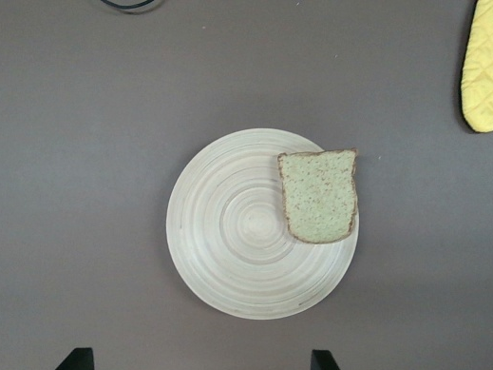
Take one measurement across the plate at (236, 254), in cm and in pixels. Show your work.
Actual span: about 30.1 cm
Edge pixels: (213, 143), (303, 309)
Span in the image = sqrt((303 - 213)^2 + (309 - 143)^2) = 189 px
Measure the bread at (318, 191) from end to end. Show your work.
Actual span: about 13.9 cm
Edge pixels: (316, 152), (322, 242)
Span in the image = sqrt((322 - 316)^2 + (242 - 152)^2) = 90 px
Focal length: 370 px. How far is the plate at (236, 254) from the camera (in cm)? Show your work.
Distance = focal length * actual span / span in the image = 370 * 30.1 / 189 = 58.9 cm
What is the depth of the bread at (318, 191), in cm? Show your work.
Distance = focal length * actual span / span in the image = 370 * 13.9 / 90 = 57.1 cm
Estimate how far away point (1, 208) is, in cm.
61.4
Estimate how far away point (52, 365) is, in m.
0.638
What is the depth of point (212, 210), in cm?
60.2
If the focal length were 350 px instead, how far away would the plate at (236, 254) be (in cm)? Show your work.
Distance = focal length * actual span / span in the image = 350 * 30.1 / 189 = 55.7 cm
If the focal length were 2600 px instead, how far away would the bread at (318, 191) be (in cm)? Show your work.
Distance = focal length * actual span / span in the image = 2600 * 13.9 / 90 = 401.6 cm
